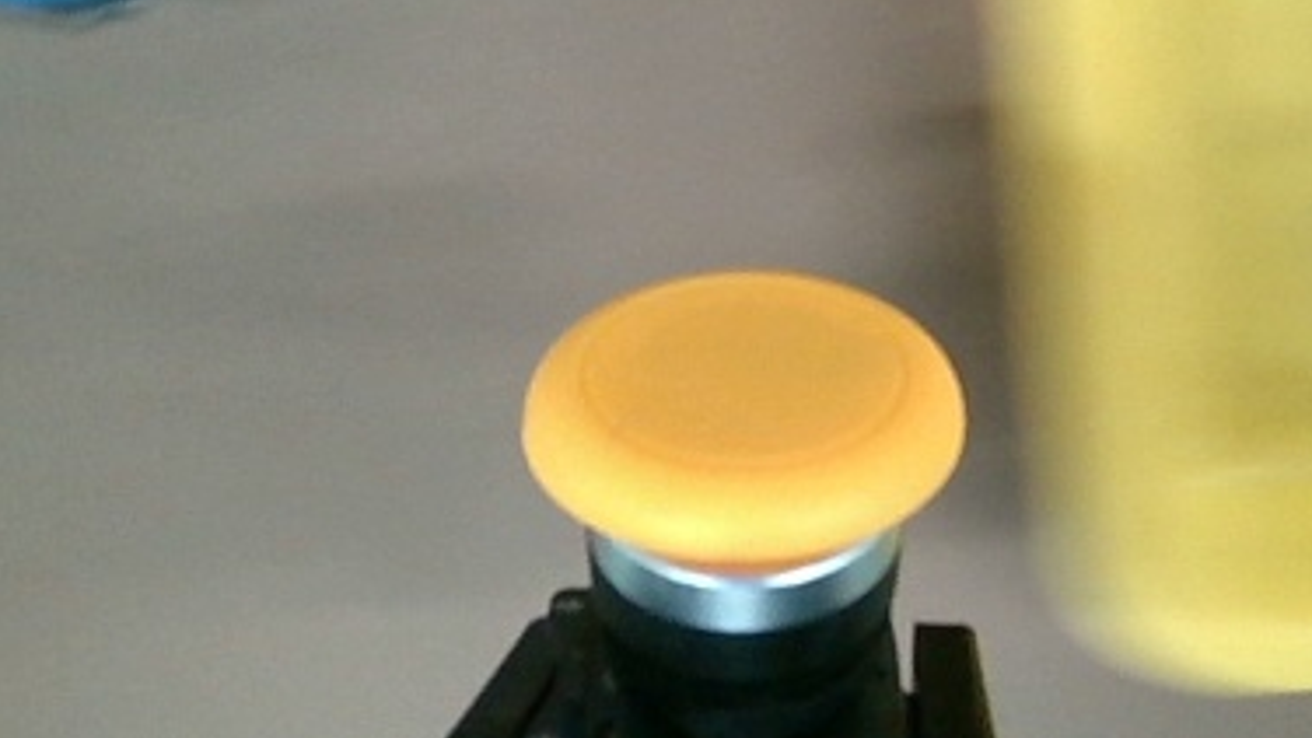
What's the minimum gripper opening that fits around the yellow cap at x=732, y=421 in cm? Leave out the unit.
4.0

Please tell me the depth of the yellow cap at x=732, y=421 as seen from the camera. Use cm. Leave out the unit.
12.0

